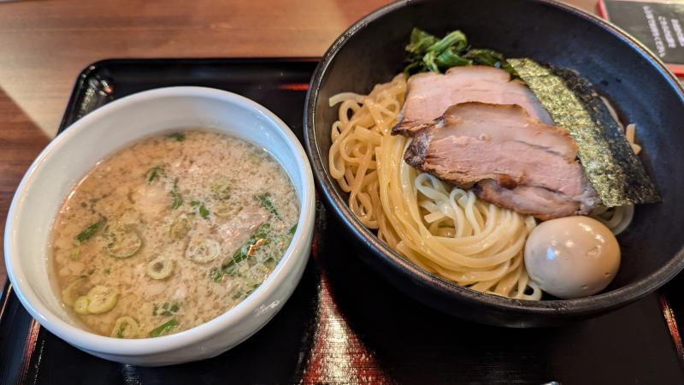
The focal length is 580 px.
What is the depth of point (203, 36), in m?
0.414
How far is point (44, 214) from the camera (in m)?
0.258
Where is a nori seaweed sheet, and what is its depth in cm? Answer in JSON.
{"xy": [590, 133], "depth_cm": 29.9}
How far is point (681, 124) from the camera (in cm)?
28.7
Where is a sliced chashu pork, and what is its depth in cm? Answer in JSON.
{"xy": [505, 160], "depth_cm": 29.1}
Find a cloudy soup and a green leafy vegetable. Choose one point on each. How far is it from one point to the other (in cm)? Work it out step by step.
Cloudy soup: pixel (170, 233), depth ≈ 25.8 cm
Green leafy vegetable: pixel (448, 54), depth ≈ 33.5 cm
Difference in the image plane ≈ 16.8 cm
Depth difference = 33.5 - 25.8 = 7.7 cm
Straight-line distance = √(difference in the image plane² + depth difference²) = √(16.8² + 7.7²) = 18.5 cm
